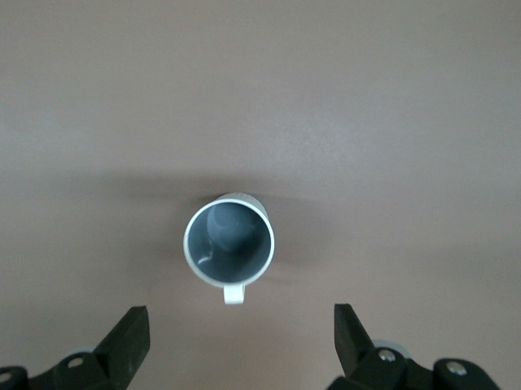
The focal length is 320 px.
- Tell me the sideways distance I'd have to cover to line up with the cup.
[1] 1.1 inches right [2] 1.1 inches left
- 2
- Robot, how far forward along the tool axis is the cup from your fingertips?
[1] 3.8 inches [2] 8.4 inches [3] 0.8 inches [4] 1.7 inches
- 2
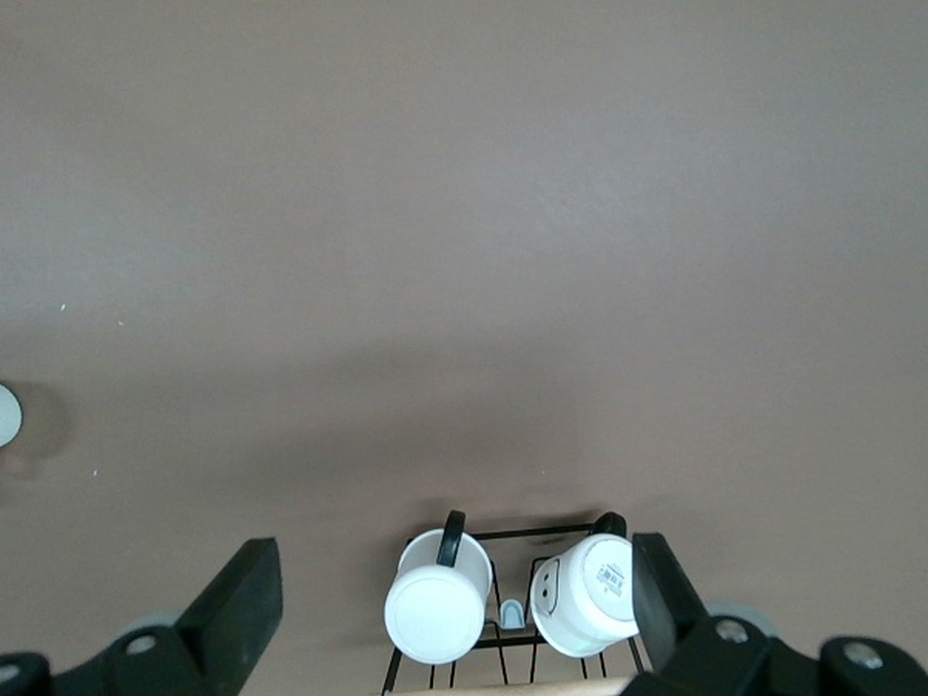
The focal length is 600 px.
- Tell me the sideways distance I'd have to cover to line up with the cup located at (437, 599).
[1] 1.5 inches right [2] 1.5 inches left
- 2
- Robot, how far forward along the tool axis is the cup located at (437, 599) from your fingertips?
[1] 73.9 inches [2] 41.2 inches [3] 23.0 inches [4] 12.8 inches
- 4
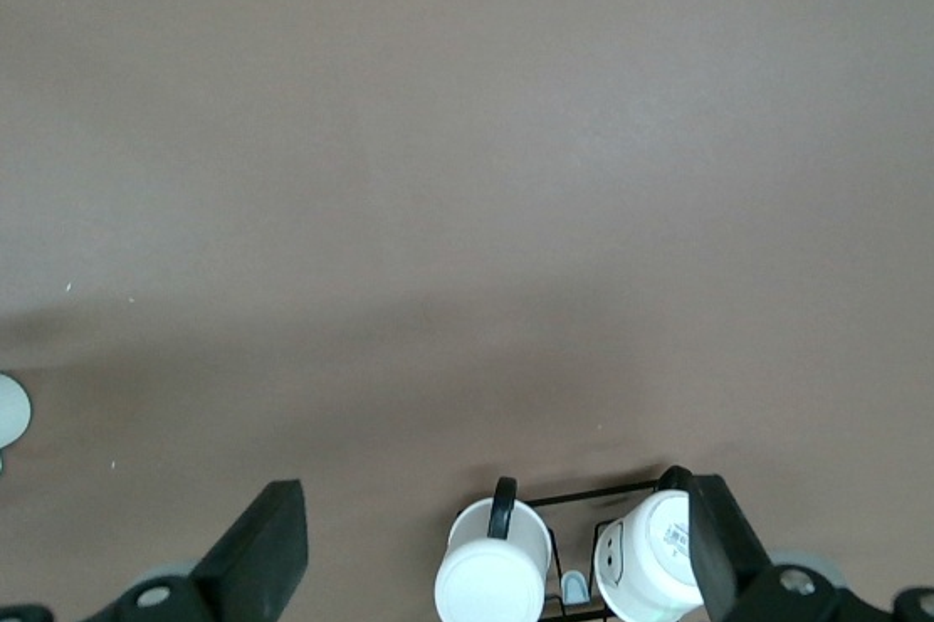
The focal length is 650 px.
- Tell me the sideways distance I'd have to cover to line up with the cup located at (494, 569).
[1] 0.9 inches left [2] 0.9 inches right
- 1
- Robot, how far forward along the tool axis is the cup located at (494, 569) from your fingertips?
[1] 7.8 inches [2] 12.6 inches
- 2
